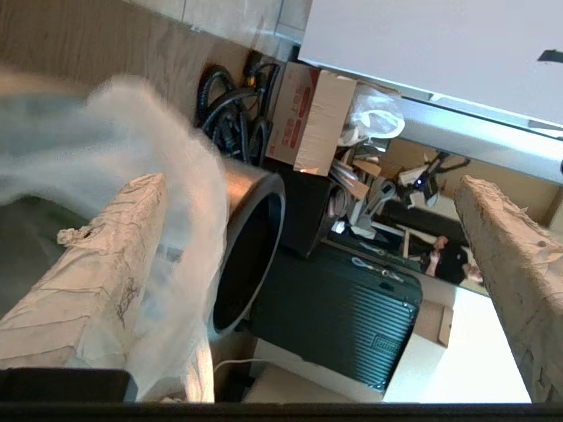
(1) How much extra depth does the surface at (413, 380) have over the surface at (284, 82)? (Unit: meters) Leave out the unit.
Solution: 0.19
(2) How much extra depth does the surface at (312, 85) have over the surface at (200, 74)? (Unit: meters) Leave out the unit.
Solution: 0.42
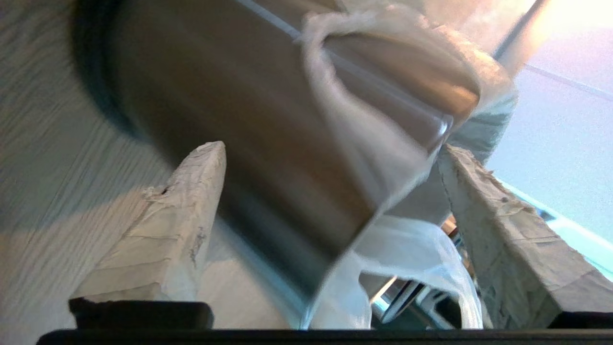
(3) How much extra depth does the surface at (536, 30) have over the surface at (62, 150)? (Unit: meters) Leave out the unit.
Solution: 0.73
